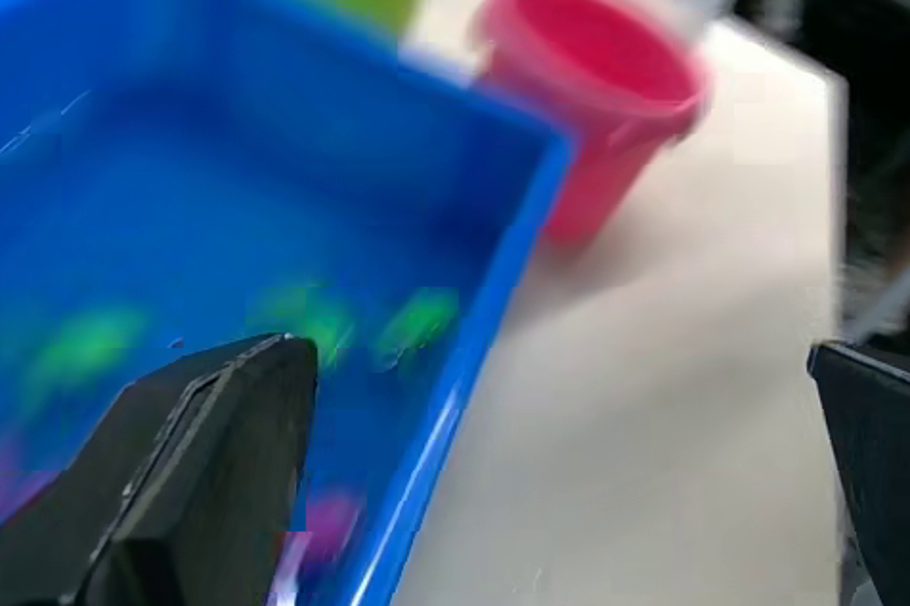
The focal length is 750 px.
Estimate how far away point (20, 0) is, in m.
0.24
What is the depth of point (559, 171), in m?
0.29
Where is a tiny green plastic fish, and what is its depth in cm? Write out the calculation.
Position in the image: (425, 318)
Opposite edges: (398, 312), (432, 342)
Size in pixels = √((432 - 398)² + (342 - 312)²) = 45 px
Actual size ≈ 1.8 cm
Distance from the camera = focal length · actual size / size in pixels = 750 · 1.8 / 45 = 30.0 cm
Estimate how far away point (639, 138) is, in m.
0.35
